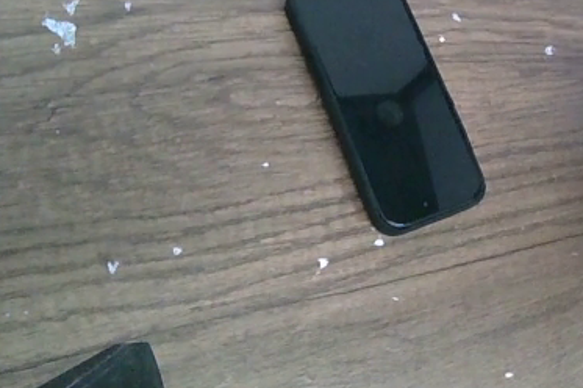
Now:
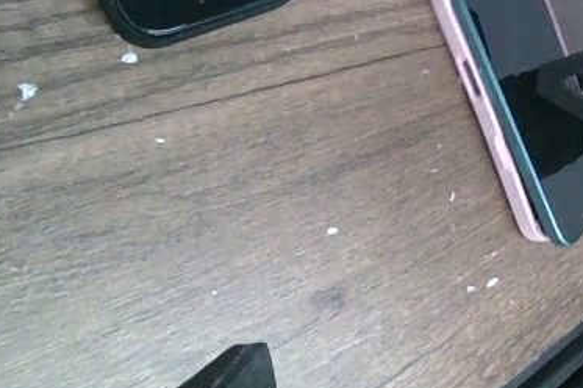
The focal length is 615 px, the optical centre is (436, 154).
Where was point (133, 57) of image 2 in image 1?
[381, 242]
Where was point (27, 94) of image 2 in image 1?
[322, 265]
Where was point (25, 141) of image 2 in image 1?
[320, 295]
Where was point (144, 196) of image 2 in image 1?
[385, 337]
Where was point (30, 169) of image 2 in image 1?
[321, 313]
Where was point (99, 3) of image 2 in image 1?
[363, 206]
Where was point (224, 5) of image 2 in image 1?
[438, 207]
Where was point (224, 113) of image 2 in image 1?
[435, 281]
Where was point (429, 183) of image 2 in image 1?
[581, 342]
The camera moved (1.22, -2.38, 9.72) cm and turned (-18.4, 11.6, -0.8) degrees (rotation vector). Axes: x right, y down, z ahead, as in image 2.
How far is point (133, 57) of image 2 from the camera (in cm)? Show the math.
Match in image 1: (381, 242)
Lens distortion: small
Corrected for the turn = (381, 242) rotated by (18.4, -11.6, 0.8) degrees = (250, 40)
Parallax in x = 250 - 133 = 117 px
Pixels from centre = 250 - 436 = -186 px
Depth = (focal length · move right - pixels from centre · move ahead) / parallax = (615 · 1.22 - (-186) · 9.72) / 117 = (750.3 - (-1807.92)) / 117 = 2558.22 / 117 = 21.9 cm
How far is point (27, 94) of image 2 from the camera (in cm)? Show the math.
Match in image 1: (322, 265)
Lens distortion: small
Corrected for the turn = (322, 265) rotated by (18.4, -11.6, 0.8) degrees = (186, 63)
Parallax in x = 186 - 27 = 159 px
Pixels from centre = 186 - 436 = -250 px
Depth = (focal length · move right - pixels from centre · move ahead) / parallax = (615 · 1.22 - (-250) · 9.72) / 159 = (750.3 - (-2430)) / 159 = 3180.3 / 159 = 20.0 cm
